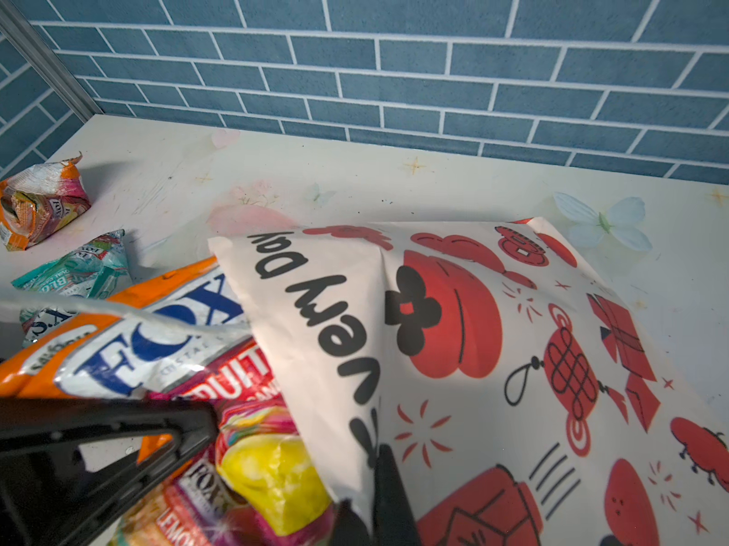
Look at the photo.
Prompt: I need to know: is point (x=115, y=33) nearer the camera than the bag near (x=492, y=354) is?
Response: no

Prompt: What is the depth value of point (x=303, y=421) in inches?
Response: I'd estimate 3.2 in.

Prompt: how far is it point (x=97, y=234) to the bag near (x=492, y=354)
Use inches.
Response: They're about 21.4 in apart.

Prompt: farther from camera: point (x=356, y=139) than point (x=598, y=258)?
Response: yes

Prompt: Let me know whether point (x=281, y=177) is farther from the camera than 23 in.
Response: no

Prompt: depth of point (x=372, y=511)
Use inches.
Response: Around 2.7 in.

